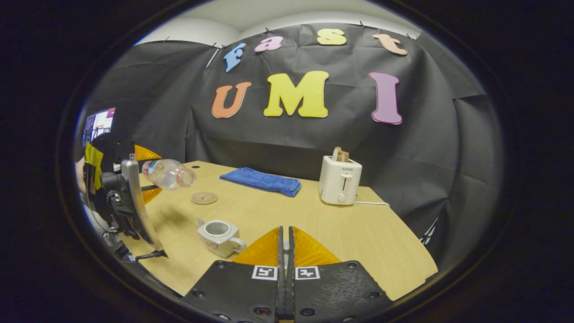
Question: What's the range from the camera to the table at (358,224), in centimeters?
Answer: Approx. 34.0 cm.

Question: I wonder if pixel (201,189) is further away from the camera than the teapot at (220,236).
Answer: Yes.

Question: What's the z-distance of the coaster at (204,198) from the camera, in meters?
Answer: Approx. 0.408 m.

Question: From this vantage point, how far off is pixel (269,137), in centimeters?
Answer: Approx. 75.1 cm.

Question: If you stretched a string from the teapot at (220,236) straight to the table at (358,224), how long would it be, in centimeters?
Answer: Approx. 35.2 cm.

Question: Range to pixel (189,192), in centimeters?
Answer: Approx. 43.6 cm.

